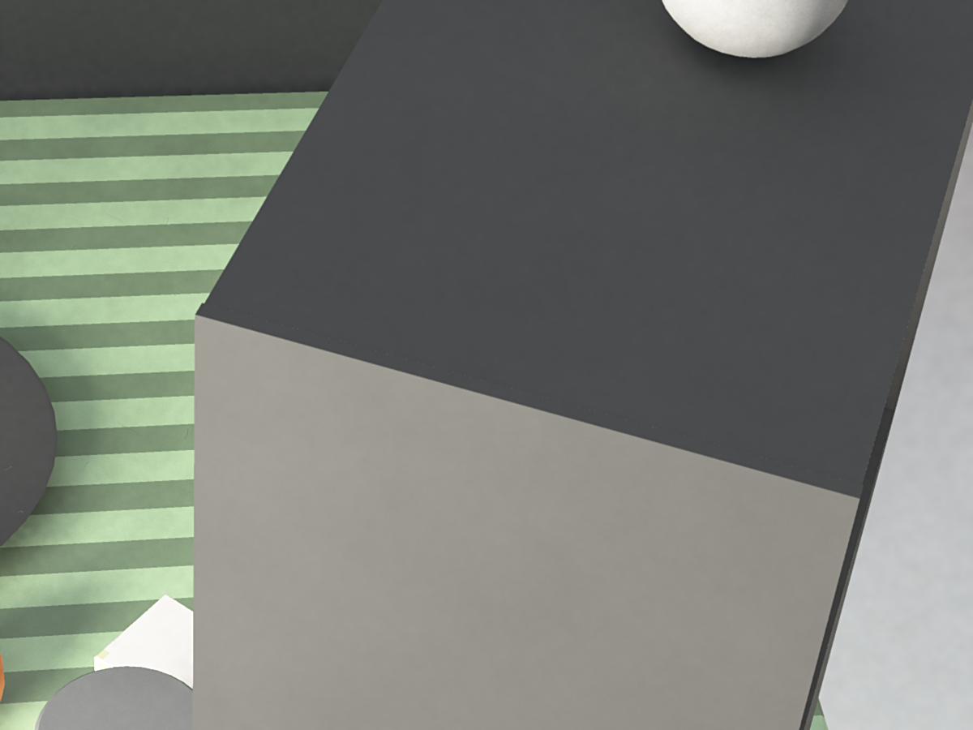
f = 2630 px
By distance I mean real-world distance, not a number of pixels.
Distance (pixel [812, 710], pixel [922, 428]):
156.9 cm
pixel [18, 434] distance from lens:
148.6 cm
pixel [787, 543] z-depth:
73.6 cm
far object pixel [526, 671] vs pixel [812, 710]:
Pixel [812, 710]
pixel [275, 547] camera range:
80.4 cm
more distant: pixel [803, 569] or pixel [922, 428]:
Pixel [922, 428]
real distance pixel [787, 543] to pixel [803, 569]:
1.0 cm
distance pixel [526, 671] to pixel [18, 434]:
73.6 cm
